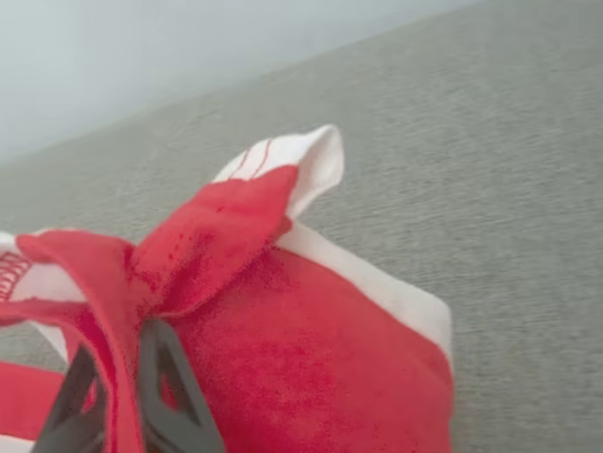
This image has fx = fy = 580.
the point at (x=597, y=269) depth = 17.2cm
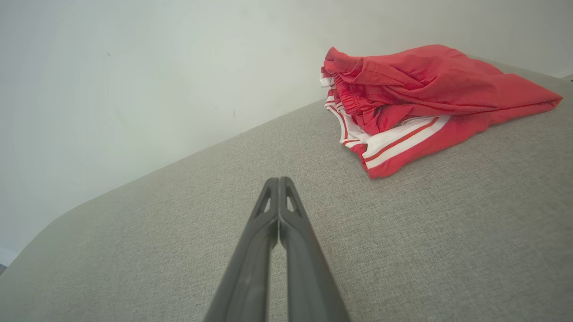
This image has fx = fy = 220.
the point at (x=151, y=65) depth = 50.8cm
